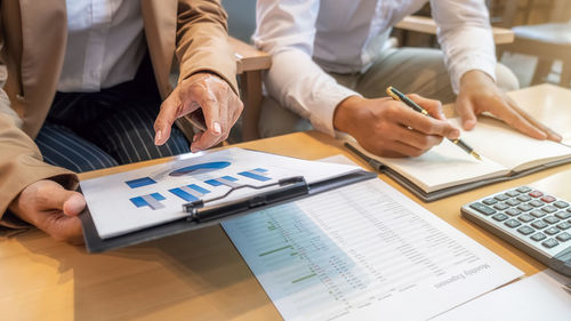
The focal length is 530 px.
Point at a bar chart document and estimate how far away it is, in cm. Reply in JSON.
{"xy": [364, 257], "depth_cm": 45.1}
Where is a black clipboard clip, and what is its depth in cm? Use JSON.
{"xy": [248, 201], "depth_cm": 37.7}
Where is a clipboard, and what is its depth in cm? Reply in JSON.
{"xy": [220, 209], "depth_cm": 37.3}
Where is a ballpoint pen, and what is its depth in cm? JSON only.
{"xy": [425, 112], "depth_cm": 58.7}
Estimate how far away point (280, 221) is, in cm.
50.0
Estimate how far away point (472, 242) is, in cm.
47.2
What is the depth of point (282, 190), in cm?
38.5
